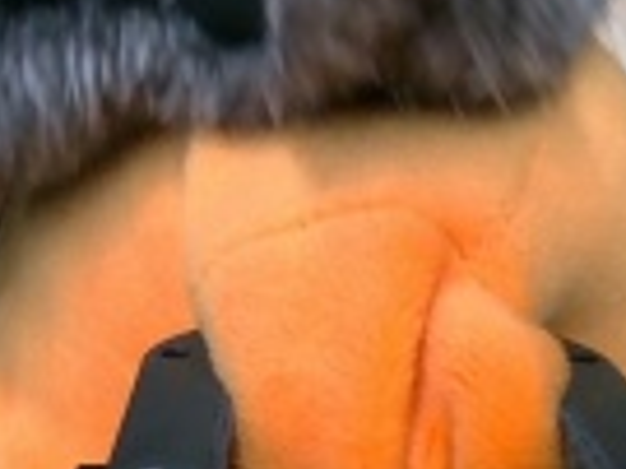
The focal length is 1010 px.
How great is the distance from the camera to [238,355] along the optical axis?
8.4cm

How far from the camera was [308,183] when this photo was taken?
10.5 centimetres

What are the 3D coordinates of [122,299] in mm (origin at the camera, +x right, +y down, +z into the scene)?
(-18, 6, 96)

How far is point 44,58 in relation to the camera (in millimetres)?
111

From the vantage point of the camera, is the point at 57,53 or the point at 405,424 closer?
the point at 405,424

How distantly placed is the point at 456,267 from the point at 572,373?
0.050ft

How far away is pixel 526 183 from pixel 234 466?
0.037 meters

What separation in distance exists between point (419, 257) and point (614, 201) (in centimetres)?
2.7

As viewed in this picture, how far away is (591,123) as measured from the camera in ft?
0.356

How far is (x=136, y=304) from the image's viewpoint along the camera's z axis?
0.095 m

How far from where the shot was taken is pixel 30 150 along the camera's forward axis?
0.373 feet

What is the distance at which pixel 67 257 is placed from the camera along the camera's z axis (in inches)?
3.92

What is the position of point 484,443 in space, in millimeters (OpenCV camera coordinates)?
(14, 17, 81)

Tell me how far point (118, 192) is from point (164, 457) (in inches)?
2.01

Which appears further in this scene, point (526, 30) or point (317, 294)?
point (526, 30)

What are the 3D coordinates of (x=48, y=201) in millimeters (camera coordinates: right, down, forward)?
(-32, -4, 123)

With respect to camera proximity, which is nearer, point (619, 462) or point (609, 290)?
point (619, 462)

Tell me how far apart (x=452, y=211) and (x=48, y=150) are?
49 millimetres

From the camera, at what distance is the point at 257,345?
0.275 feet

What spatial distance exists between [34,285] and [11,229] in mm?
13

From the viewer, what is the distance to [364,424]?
8.0 cm
